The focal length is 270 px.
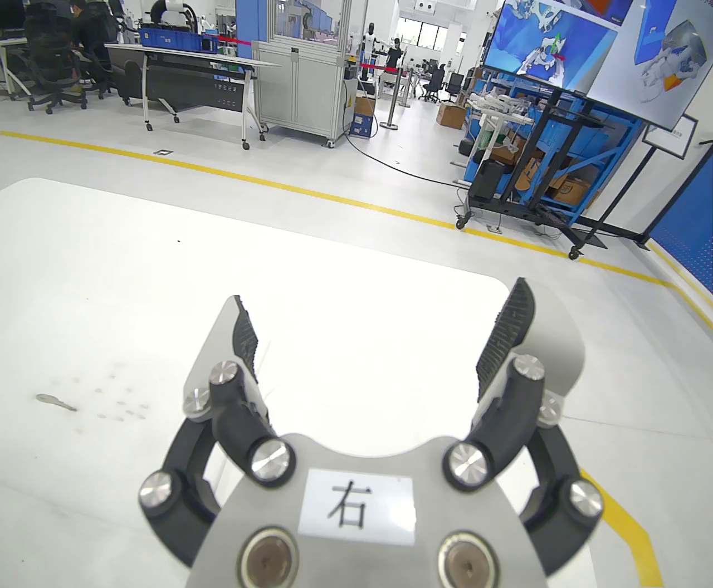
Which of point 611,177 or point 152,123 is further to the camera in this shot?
point 152,123

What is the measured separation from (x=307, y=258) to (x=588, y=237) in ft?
8.262

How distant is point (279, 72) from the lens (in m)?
2.560

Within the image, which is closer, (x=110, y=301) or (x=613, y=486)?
(x=110, y=301)

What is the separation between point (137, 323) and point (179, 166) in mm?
2255

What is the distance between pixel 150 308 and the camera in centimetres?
32.3

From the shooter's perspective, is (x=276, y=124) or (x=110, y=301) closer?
(x=110, y=301)

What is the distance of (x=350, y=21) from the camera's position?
7.583 ft

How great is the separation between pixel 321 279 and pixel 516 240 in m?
2.139

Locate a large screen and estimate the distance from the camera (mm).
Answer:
(556,51), 1459 mm

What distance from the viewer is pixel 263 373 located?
0.289 metres

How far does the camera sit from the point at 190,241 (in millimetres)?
425

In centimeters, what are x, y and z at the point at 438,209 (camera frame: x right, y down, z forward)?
(70.2, -61.9, 228.9)

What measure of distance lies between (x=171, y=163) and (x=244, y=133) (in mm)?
766

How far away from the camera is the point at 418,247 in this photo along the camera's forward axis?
180.1 cm

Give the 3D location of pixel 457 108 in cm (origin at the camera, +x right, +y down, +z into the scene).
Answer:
(193.3, -331.2, 498.4)

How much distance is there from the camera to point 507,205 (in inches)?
87.00

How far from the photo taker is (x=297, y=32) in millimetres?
2477
